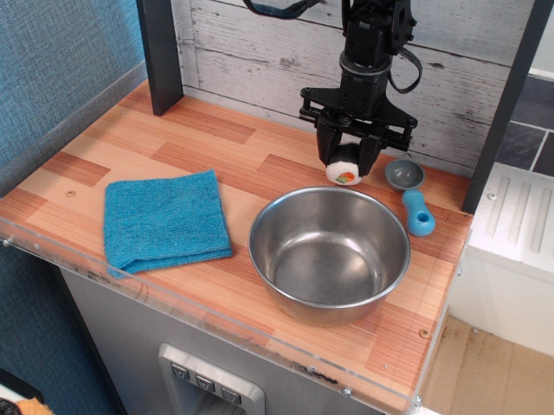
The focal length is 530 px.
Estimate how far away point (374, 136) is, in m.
0.443
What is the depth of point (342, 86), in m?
0.424
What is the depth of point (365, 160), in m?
0.464
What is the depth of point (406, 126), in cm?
42.9
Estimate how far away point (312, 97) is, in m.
0.452
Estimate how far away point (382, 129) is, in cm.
44.3
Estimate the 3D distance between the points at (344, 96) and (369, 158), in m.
0.062
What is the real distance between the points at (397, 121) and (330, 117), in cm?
5.9
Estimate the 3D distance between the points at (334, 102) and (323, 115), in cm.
1.6
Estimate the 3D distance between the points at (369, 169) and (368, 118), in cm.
5.3
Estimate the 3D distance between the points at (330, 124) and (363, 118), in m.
0.032
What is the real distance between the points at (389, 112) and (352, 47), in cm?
7.0
